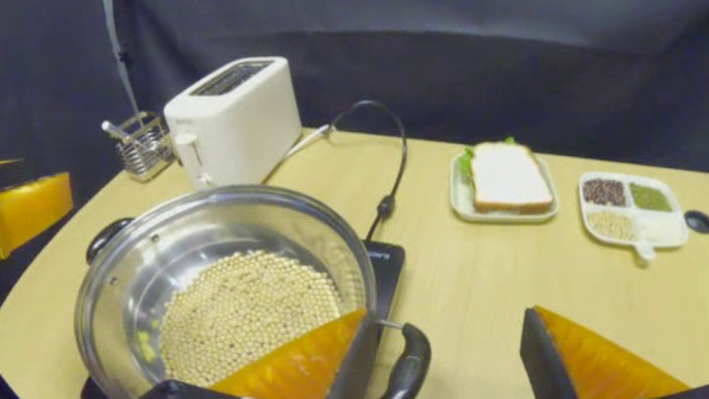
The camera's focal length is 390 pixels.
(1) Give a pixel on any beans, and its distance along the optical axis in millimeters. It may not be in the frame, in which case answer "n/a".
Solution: (242,315), 305 mm
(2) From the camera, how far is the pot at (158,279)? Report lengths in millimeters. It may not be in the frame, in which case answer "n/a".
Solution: 321 mm
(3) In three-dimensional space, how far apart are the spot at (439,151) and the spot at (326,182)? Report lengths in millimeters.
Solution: 198 mm
